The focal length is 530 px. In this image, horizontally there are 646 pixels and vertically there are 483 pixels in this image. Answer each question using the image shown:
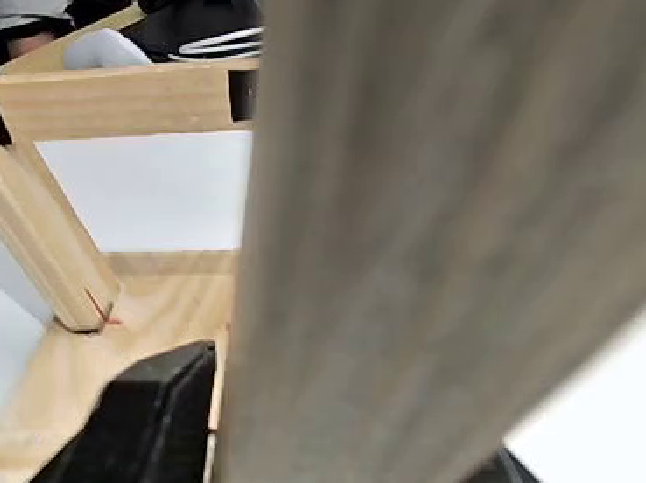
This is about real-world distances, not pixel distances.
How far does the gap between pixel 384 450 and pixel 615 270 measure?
2.9 centimetres

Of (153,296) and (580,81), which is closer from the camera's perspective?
(580,81)

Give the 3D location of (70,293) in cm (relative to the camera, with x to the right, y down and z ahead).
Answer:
(-12.6, 2.5, 25.7)

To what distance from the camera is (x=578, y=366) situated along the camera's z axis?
0.050m

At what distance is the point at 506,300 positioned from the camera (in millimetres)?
45

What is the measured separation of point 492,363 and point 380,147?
0.89 inches

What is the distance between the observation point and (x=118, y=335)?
0.270 metres

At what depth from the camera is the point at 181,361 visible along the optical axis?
7.9cm

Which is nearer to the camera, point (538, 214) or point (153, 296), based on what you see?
point (538, 214)

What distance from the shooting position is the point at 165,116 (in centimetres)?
21.8

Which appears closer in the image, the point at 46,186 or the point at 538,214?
the point at 538,214

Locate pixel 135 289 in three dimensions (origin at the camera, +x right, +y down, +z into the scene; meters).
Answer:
(-0.108, 0.027, 0.298)

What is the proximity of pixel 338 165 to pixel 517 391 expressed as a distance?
2.8cm

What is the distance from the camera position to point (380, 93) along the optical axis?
0.040m

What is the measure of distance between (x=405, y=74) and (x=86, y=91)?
8.15 inches

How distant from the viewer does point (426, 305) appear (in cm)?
4.6

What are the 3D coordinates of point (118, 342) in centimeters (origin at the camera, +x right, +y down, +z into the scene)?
(-10.7, 5.2, 26.5)

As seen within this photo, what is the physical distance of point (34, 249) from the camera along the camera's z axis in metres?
0.240

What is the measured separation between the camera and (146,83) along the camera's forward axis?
0.214m
